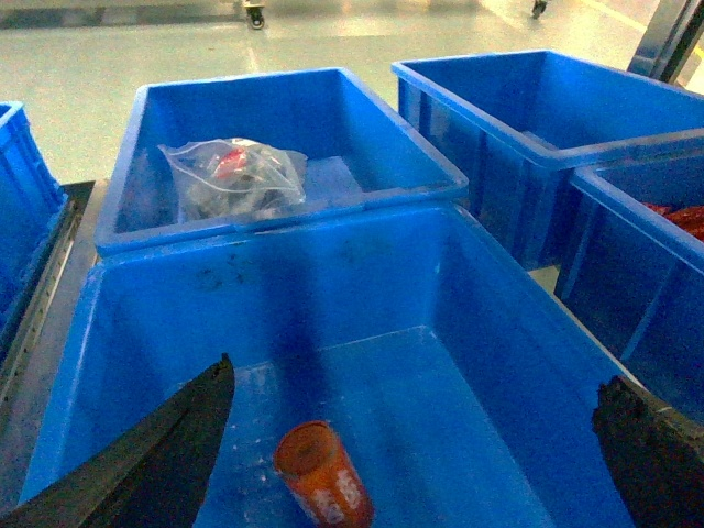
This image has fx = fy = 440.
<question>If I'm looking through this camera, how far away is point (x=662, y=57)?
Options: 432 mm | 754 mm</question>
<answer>754 mm</answer>
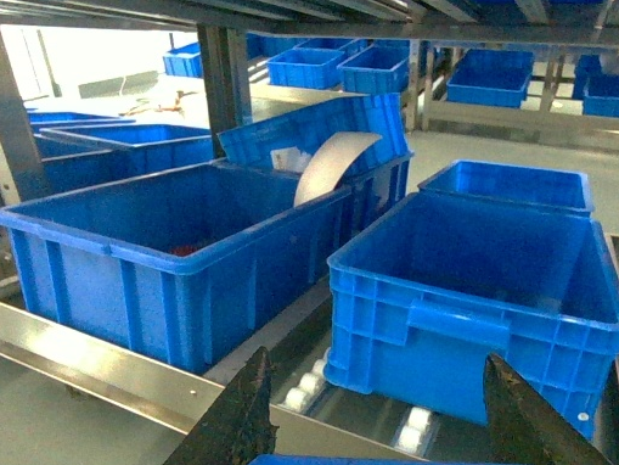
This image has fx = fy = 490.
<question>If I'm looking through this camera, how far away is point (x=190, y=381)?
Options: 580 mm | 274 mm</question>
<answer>580 mm</answer>
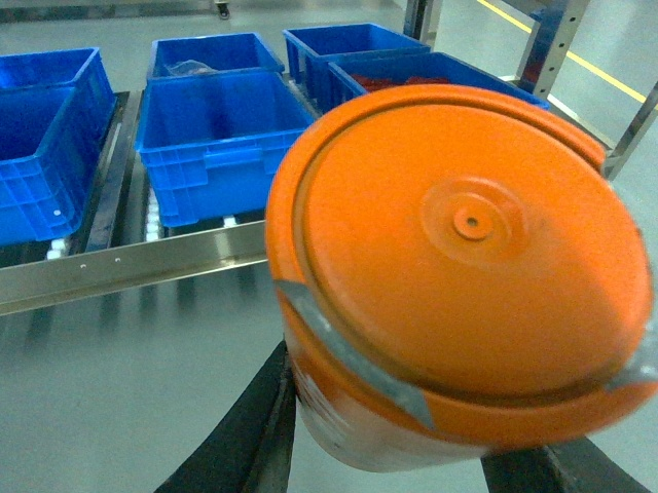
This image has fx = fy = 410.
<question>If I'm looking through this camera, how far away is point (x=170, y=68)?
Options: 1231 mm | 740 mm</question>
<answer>1231 mm</answer>
